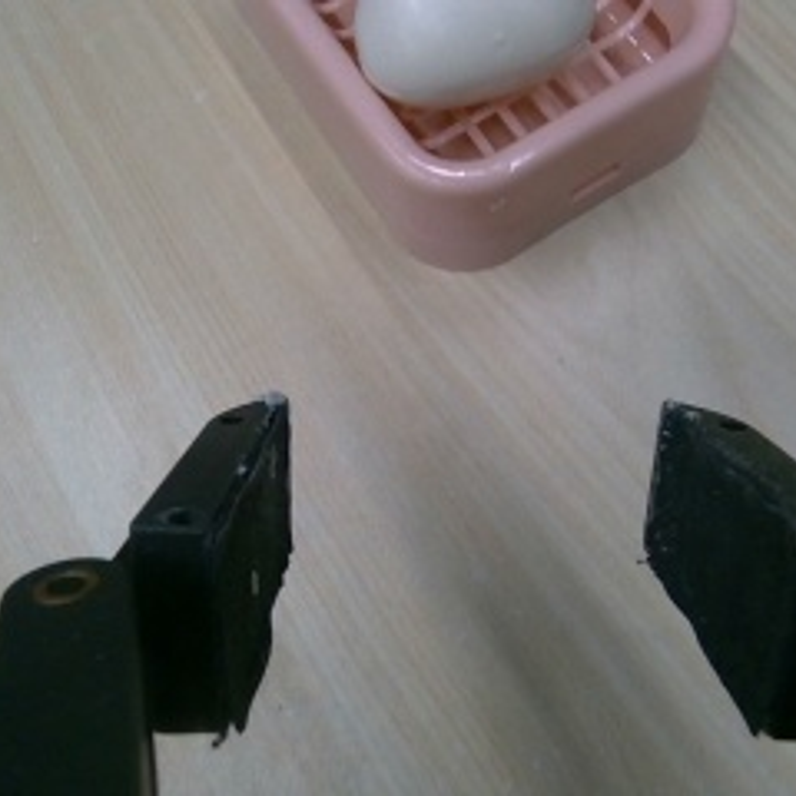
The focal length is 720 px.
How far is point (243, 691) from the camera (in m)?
0.076
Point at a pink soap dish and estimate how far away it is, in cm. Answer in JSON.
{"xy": [475, 174], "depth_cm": 14.5}
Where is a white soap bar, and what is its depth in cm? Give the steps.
Pixel: (452, 54)
Opposite edges: (359, 53), (568, 53)
Span in pixels = 568 - 359 = 209 px
Actual span: about 4.3 cm
Depth = focal length * actual span / span in pixels = 720 * 4.3 / 209 = 14.8 cm
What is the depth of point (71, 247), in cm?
19.0
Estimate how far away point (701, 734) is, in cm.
14.5
